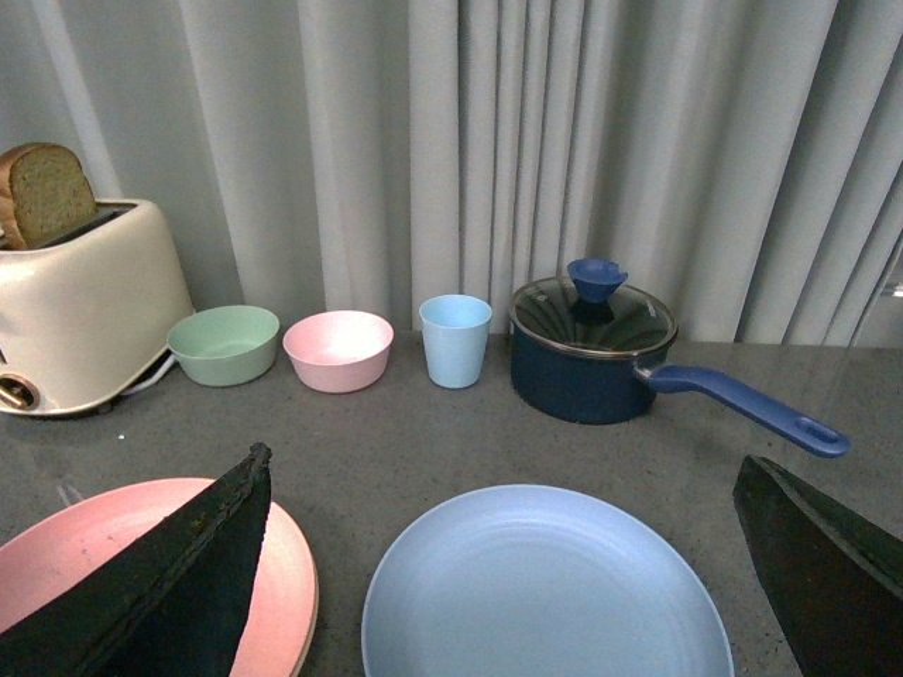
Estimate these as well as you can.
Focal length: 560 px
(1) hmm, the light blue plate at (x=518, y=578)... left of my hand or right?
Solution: Right
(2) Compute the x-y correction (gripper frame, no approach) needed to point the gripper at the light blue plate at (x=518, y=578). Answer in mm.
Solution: Right: 38 millimetres, down: 268 millimetres
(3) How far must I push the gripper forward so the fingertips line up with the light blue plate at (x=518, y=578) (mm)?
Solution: About 182 millimetres
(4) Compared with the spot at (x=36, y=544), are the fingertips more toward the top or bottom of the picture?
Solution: Top
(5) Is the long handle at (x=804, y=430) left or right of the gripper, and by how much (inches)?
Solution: Right: 9.9 inches
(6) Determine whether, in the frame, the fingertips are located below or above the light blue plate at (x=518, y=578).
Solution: Above
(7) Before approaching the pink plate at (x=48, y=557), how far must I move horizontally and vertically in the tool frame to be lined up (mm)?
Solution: Left: 282 millimetres, down: 244 millimetres
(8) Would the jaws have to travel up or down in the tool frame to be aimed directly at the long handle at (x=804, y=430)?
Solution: Down
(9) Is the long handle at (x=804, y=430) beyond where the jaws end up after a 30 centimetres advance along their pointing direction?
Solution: Nope
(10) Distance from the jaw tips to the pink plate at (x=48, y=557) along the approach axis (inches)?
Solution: About 7.0 inches
